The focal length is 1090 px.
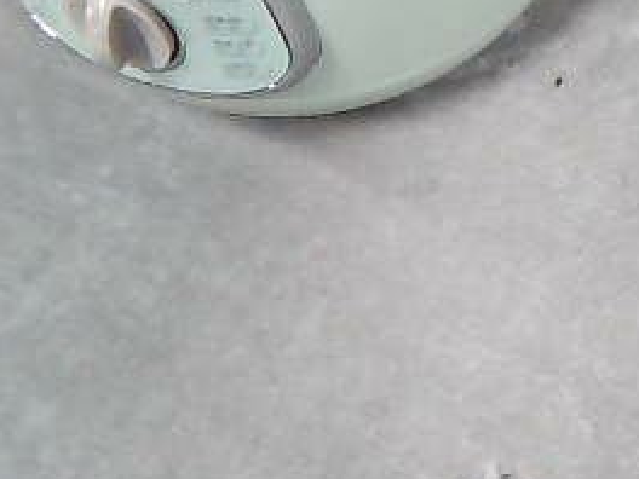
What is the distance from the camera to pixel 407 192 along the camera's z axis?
0.44 m

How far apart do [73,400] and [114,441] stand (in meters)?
0.02

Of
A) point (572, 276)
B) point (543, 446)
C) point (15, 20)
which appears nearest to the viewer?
point (543, 446)

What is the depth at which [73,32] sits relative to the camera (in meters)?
0.41

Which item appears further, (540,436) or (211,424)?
(211,424)

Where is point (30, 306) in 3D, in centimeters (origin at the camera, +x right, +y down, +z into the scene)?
(-11.2, 2.7, 45.5)

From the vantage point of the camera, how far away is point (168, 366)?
432 millimetres

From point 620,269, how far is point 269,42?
0.507 ft

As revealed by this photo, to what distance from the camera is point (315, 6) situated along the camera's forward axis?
379mm

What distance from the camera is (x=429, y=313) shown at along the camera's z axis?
0.42 meters

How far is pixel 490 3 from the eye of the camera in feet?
1.36

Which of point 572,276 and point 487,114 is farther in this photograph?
point 487,114

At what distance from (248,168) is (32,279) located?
95 mm

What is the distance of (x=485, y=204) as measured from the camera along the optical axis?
1.419 feet

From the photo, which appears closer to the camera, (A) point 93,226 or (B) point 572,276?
(B) point 572,276

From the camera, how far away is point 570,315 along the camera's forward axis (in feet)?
1.33

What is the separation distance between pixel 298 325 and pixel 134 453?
0.08 m

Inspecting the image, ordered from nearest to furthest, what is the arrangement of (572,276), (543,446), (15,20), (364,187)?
(543,446) < (572,276) < (364,187) < (15,20)

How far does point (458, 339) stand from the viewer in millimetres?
411

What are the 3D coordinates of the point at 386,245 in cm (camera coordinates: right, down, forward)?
(2.6, 0.2, 43.4)

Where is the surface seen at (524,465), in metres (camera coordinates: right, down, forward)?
(0.073, 0.082, 0.385)

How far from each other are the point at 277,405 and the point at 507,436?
88mm

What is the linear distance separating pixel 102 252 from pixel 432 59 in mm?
154
